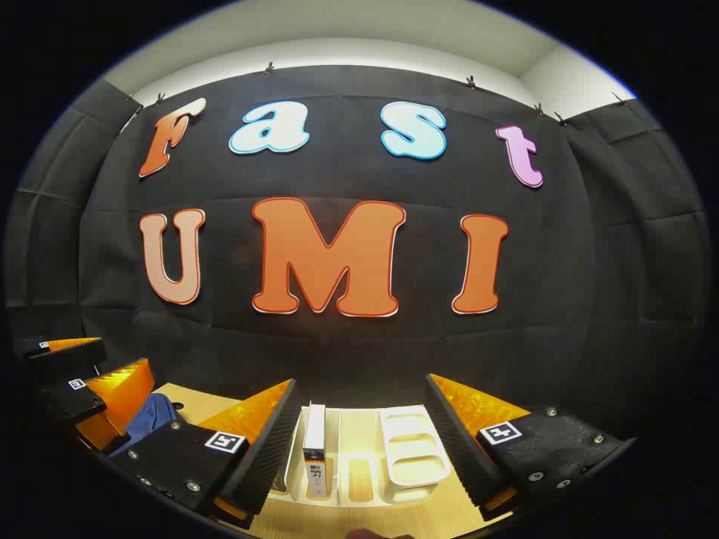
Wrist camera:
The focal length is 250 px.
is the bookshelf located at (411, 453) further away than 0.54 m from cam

no

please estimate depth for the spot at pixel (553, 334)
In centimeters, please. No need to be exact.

59 cm

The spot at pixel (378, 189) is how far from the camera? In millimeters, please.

536 mm

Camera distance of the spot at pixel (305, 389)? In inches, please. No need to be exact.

24 in

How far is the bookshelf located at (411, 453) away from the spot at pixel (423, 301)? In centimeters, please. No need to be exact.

39 cm

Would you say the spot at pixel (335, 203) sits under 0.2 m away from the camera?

no

